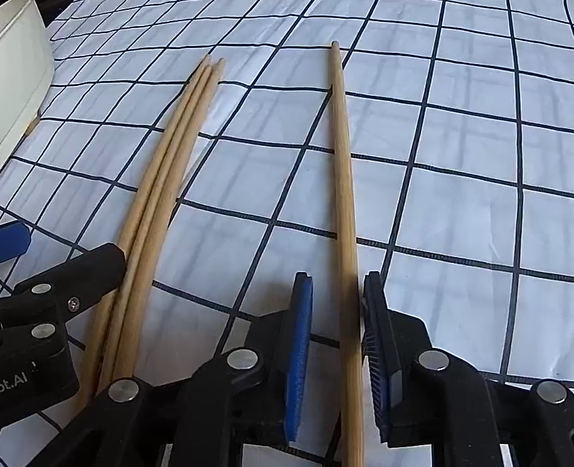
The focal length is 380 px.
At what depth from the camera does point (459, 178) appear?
5.59 inches

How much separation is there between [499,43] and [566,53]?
1.76 inches

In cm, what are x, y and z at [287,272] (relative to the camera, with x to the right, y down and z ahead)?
(0.0, 1.4, 14.0)

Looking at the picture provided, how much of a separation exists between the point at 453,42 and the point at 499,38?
0.031m

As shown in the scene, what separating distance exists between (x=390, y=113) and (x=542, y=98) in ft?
0.269

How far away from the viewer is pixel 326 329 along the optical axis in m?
0.126

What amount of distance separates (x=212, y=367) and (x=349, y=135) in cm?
12.1

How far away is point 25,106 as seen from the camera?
227mm

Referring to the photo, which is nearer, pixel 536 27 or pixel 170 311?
pixel 170 311

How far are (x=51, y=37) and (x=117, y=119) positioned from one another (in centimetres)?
27.5

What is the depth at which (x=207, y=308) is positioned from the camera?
0.459 ft

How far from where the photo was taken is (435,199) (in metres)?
0.140

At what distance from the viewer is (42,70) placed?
0.799 ft

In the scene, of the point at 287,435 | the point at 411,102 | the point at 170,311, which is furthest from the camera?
the point at 411,102

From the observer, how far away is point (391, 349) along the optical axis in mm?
82

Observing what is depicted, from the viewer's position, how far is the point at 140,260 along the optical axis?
154 millimetres

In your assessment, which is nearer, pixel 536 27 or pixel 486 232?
pixel 486 232

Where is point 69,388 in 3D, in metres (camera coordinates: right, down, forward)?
(-0.057, 0.041, 0.082)

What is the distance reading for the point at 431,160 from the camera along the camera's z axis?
14.9cm

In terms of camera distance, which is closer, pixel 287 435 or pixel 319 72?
pixel 287 435

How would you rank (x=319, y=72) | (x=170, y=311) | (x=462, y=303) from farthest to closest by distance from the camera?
(x=319, y=72)
(x=170, y=311)
(x=462, y=303)

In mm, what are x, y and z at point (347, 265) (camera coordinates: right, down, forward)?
(21, 11, 134)

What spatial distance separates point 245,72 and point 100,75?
13.8cm
